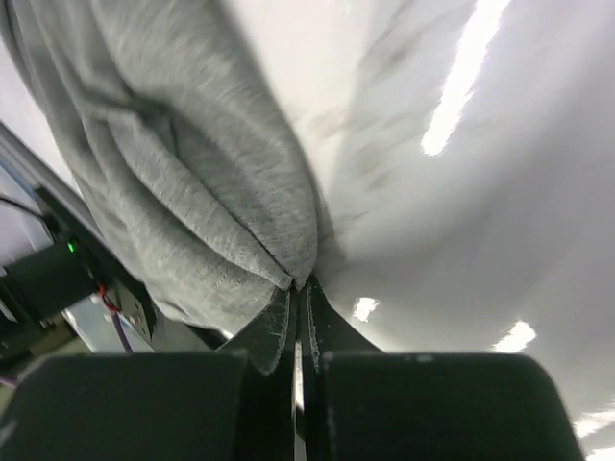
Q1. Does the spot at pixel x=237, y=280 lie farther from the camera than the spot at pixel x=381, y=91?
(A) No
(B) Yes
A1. B

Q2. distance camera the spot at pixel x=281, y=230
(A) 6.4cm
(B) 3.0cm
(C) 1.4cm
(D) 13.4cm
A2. D

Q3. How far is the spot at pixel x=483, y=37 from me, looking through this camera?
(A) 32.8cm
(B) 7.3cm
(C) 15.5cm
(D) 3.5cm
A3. B

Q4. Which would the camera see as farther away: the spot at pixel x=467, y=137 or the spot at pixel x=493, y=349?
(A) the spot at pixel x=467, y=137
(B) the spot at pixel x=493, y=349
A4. B

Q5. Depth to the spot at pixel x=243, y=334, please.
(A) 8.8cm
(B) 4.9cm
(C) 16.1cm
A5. A

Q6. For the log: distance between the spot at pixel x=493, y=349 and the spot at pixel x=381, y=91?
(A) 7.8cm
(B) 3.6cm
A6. A

